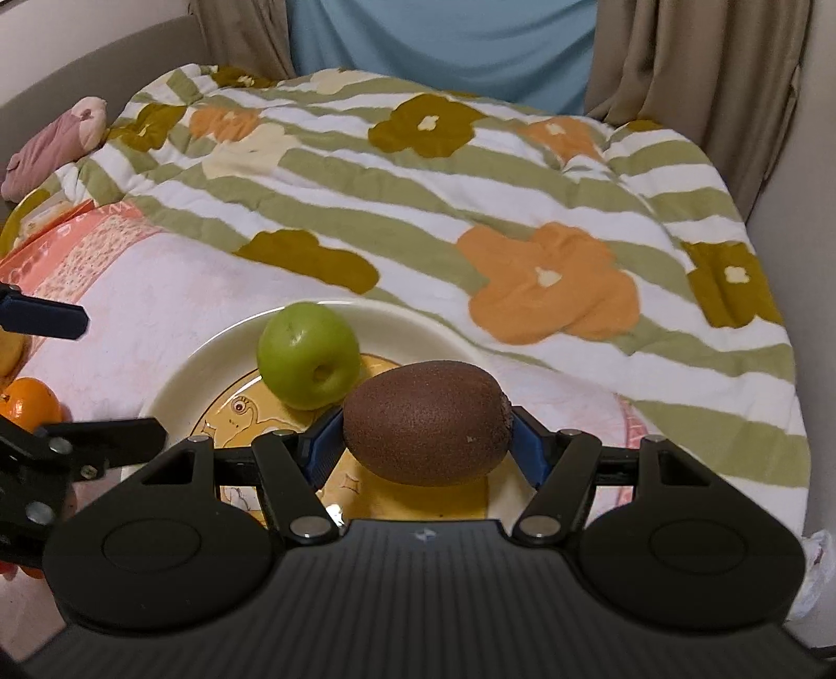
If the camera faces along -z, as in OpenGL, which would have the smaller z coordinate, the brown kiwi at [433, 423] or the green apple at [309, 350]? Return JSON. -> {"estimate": "the green apple"}
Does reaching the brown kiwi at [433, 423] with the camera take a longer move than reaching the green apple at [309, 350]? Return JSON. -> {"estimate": "no"}
